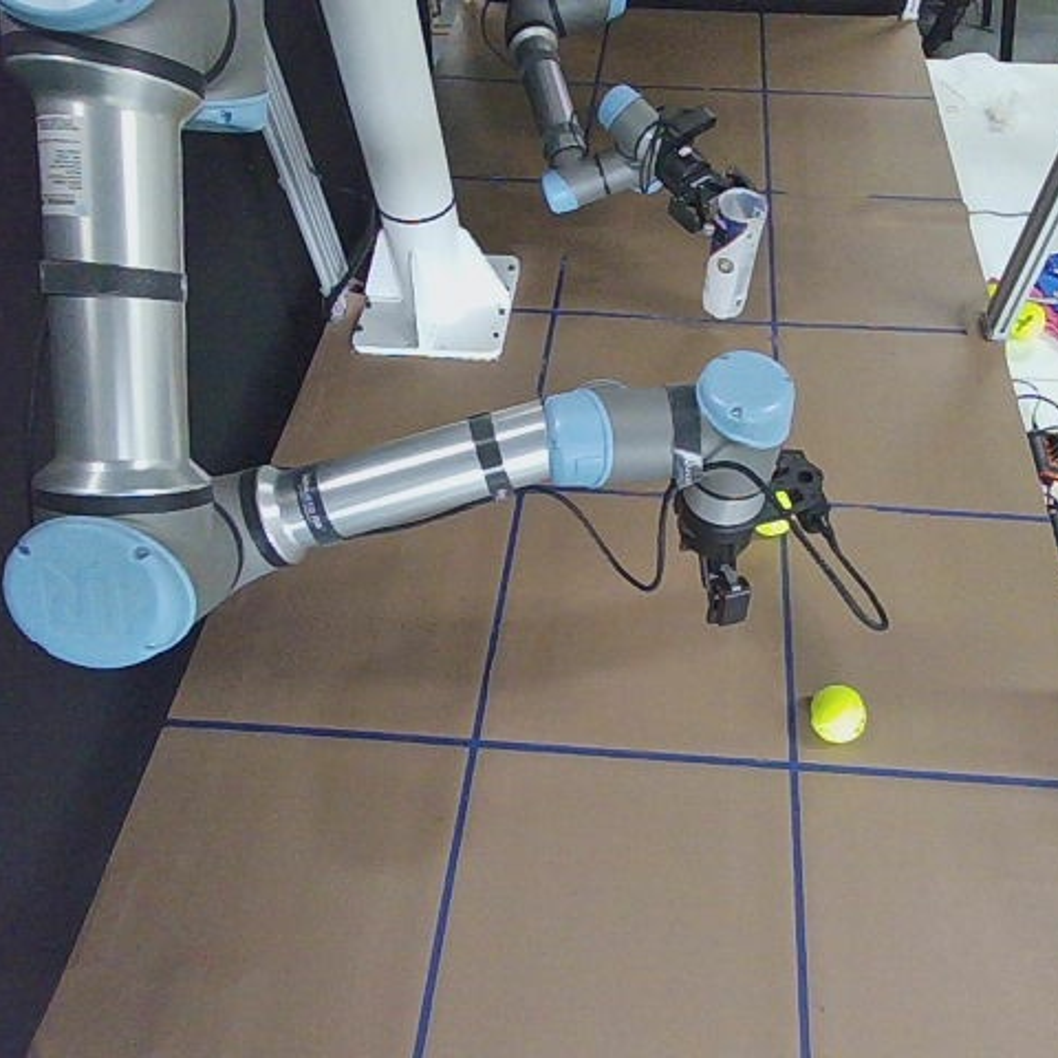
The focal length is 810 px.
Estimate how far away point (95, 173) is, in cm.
53.4
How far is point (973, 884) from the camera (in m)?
0.927
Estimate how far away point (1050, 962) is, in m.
0.883
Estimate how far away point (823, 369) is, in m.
1.403
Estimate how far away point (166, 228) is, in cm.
57.0
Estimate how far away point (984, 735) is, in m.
1.031
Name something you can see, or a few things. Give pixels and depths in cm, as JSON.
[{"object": "spare tennis ball on desk", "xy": [1030, 318], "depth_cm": 154.9}]
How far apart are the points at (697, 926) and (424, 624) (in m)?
0.517
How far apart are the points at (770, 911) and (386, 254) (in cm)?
116.0
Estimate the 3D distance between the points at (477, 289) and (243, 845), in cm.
94.6
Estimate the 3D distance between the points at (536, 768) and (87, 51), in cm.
80.9
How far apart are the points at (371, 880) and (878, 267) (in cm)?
133.5
